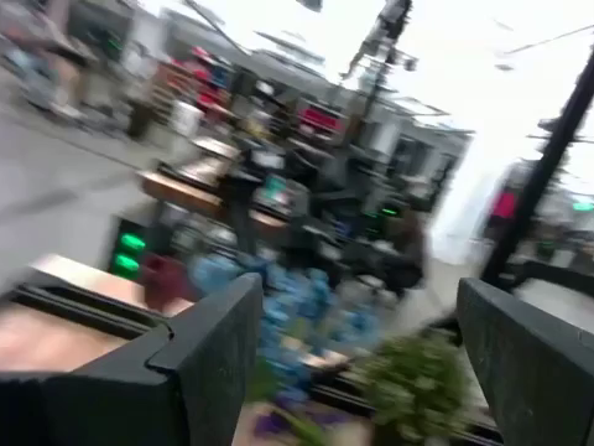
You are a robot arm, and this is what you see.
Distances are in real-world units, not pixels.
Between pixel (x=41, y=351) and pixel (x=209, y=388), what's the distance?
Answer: I get 0.67 meters.
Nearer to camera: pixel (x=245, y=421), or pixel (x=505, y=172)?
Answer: That's pixel (x=245, y=421).
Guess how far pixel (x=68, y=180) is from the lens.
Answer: Roughly 3.68 meters from the viewpoint.
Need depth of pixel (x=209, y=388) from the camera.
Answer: 0.07 meters or so.
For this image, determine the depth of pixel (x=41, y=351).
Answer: Approximately 0.61 meters.
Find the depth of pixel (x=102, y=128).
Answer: I'd say 5.38 meters.
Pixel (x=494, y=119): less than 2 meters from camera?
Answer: no
